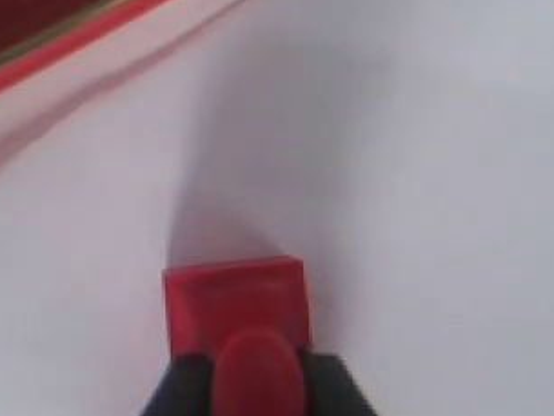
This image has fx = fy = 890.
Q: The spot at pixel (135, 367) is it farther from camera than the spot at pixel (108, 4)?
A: yes
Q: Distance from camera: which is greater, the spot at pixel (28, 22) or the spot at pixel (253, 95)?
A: the spot at pixel (253, 95)
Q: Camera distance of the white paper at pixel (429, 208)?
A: ~15.0 centimeters
